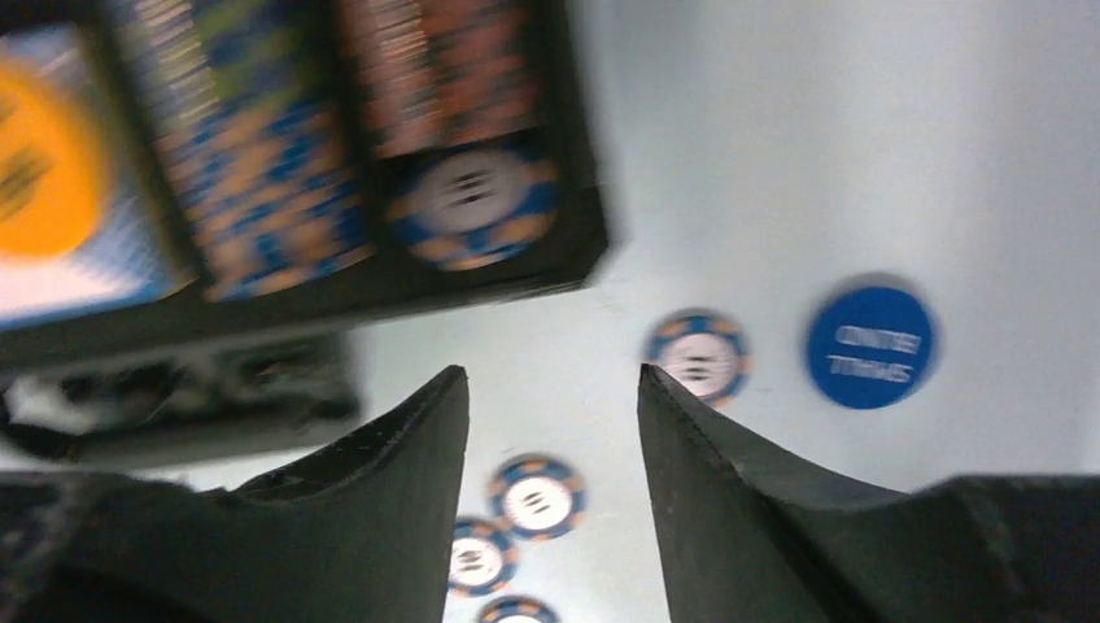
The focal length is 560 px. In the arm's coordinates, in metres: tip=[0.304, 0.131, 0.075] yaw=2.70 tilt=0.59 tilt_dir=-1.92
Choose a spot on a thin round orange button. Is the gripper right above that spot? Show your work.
Thin round orange button: at (55, 188)
Spot straight below the gripper: (563, 308)
Offset right in the image ~ -0.120 m
Offset up in the image ~ 0.050 m
Image right, in the arm's axes = (cos(yaw), sin(yaw)) = (cos(2.70), sin(2.70)) = (-0.904, 0.427)
Image up, in the arm's axes = (-sin(yaw), cos(yaw)) = (-0.427, -0.904)
Move = offset right * image right + offset up * image up = -0.120 * (-0.904, 0.427) + 0.050 * (-0.427, -0.904) = (0.087, -0.096) m
New position = tip + move = (0.304, 0.131) + (0.087, -0.096) = (0.391, 0.035) m
Distance to move = sqrt(0.087**2 + (-0.096)**2) = 0.130 m
Lined up (within 0.02 m)? 0.130 >= 0.02, so no
